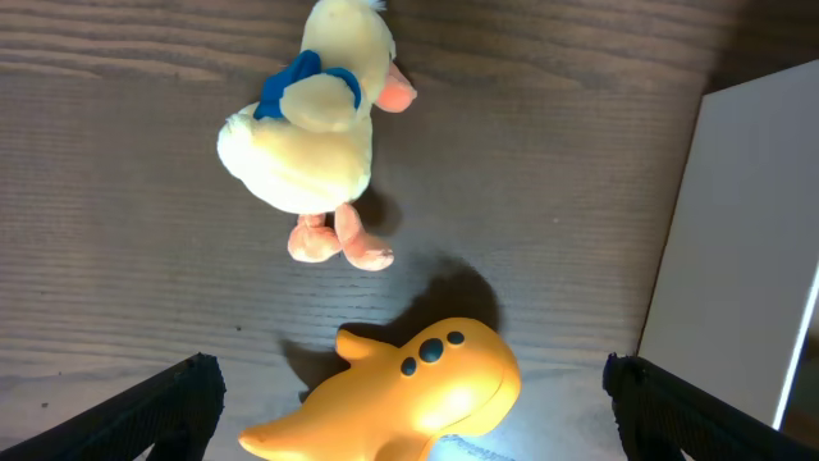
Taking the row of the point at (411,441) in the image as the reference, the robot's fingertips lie above it.
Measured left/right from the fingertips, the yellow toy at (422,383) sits 0.6 centimetres right.
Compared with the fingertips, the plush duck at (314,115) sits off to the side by 4.2 centimetres left.
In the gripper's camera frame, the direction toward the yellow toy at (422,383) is down.
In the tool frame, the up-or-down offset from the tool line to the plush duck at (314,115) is 3.8 centimetres up.
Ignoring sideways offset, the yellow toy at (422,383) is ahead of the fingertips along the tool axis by 8.6 centimetres.
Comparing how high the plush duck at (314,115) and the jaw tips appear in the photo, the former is higher.
